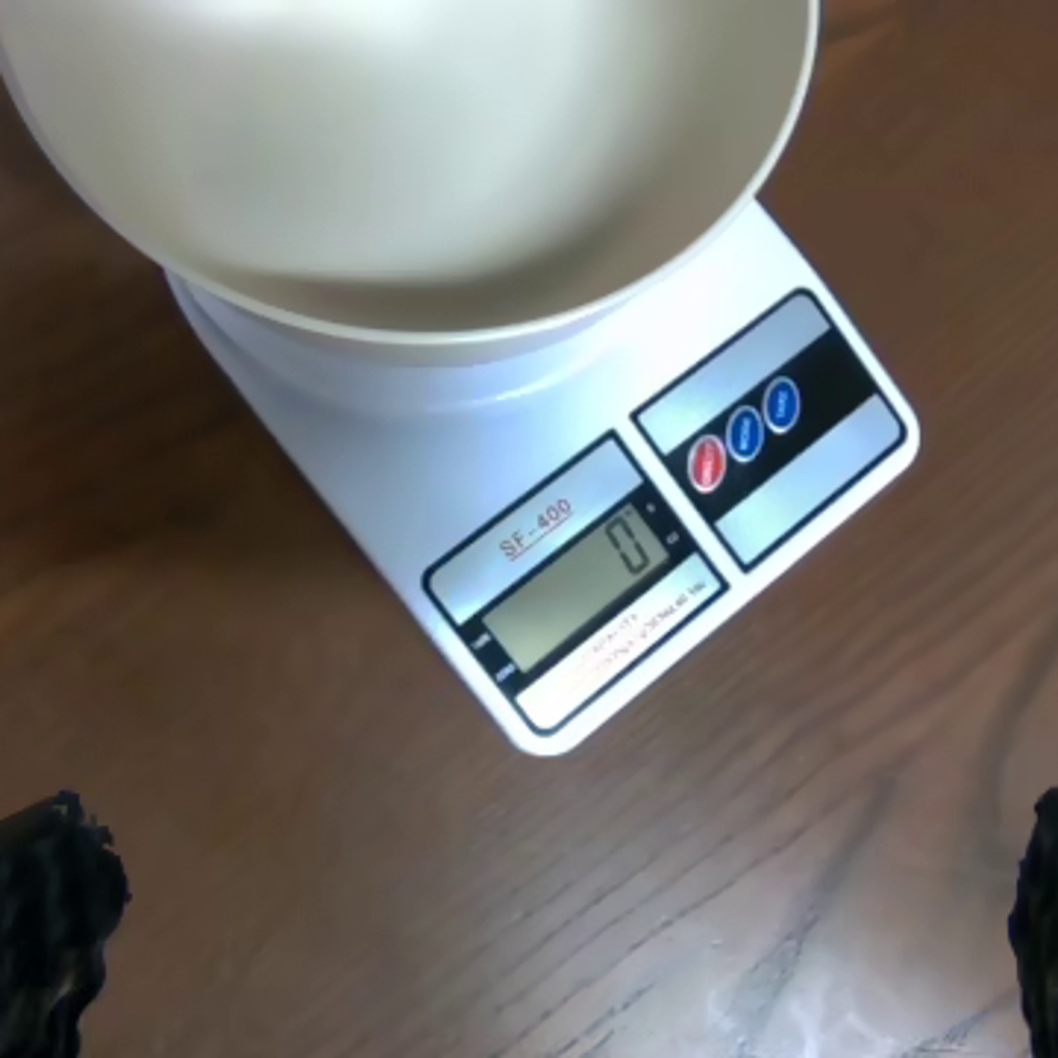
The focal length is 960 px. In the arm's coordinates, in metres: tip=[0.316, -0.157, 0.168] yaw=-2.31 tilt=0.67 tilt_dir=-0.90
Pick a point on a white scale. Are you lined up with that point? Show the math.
White scale: at (577, 489)
Going straight down, the gripper lands at: (489, 776)
Gap right in the image ≈ 0.020 m
Gap up in the image ≈ 0.078 m
Image right, in the arm's axes = (cos(yaw), sin(yaw)) = (cos(-2.31), sin(-2.31)) = (-0.674, -0.739)
Image up, in the arm's axes = (-sin(yaw), cos(yaw)) = (0.739, -0.674)
Move = gap right · image right + gap up · image up = 0.020 · (-0.674, -0.739) + 0.078 · (0.739, -0.674) = (0.044, -0.067) m
Goal = tip + move = (0.316, -0.157) + (0.044, -0.067) = (0.360, -0.224) m
Distance to move = √(0.044² + (-0.067)²) = 0.080 m
Lined up (within 0.02 m)? 0.080 ≥ 0.02, so no
